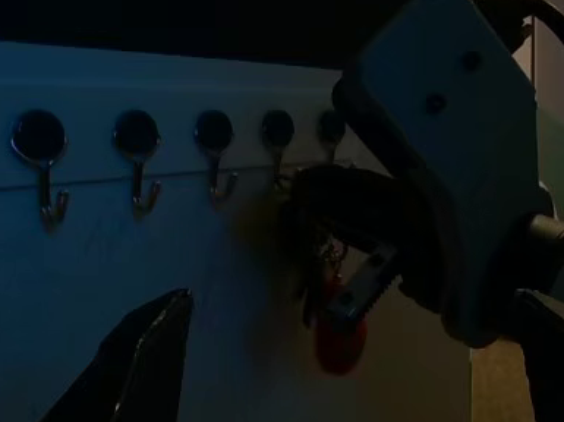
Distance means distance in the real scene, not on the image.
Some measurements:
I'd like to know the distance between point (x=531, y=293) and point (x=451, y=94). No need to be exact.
0.09 m.
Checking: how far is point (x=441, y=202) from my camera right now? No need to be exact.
0.19 m.
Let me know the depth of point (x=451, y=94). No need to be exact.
0.18 m.
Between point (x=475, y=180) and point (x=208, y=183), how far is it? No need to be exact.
0.14 m.
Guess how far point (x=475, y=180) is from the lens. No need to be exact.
0.19 m.
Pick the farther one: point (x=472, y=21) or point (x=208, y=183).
Point (x=208, y=183).
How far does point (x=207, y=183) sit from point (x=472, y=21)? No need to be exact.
0.15 m.
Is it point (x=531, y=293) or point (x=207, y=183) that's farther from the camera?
Point (x=207, y=183).
